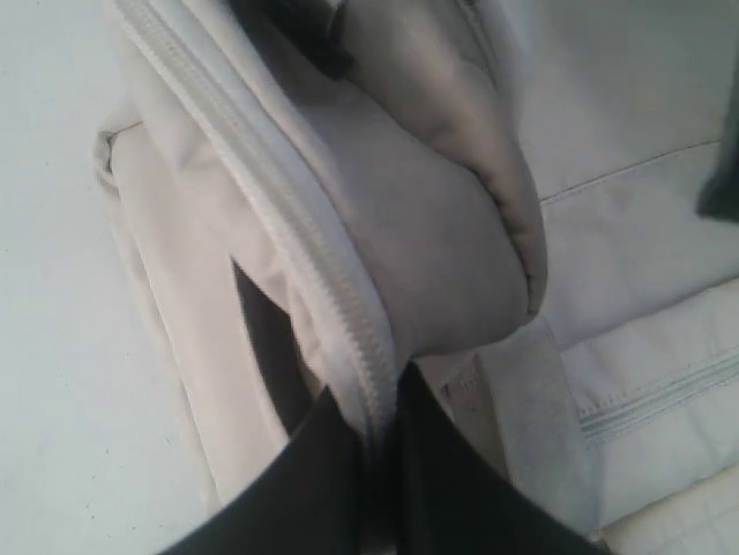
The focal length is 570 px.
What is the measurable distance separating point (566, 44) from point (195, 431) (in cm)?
23.7

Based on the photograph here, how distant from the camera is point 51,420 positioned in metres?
0.25

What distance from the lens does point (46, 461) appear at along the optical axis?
252 millimetres

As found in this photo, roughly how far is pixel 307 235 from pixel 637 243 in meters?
0.20

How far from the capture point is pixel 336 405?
94mm

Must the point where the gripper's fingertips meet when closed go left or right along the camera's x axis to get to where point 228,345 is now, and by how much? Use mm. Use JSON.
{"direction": "left", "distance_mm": 64}

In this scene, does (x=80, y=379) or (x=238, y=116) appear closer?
(x=238, y=116)

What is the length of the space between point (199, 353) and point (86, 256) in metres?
0.07

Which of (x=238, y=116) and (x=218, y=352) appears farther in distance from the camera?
(x=218, y=352)

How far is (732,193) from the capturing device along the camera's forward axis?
0.25 m

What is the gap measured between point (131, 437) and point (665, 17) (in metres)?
0.30

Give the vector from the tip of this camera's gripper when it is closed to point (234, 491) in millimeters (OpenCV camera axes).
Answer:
(-60, 73, 131)

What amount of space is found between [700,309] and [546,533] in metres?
0.22

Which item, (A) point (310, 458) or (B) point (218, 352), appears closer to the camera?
(A) point (310, 458)

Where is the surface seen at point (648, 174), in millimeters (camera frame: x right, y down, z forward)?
(122, -34, 249)

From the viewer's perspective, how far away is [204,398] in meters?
0.26

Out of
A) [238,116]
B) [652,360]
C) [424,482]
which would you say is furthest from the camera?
[652,360]

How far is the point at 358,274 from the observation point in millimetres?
98

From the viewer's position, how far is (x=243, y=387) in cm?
24.8

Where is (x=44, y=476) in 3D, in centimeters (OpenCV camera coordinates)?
(-14.1, 9.8, 25.1)

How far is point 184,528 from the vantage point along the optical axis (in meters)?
0.26

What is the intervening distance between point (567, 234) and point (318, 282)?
0.17m

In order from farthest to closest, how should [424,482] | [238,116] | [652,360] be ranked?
[652,360] → [238,116] → [424,482]

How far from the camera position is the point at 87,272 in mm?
264

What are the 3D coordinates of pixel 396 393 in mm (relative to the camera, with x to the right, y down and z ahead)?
(5, 24, 98)

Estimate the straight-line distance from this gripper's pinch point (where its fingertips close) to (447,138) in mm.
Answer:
72

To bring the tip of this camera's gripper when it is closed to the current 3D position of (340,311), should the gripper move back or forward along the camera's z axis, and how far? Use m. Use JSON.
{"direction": "back", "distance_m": 0.027}
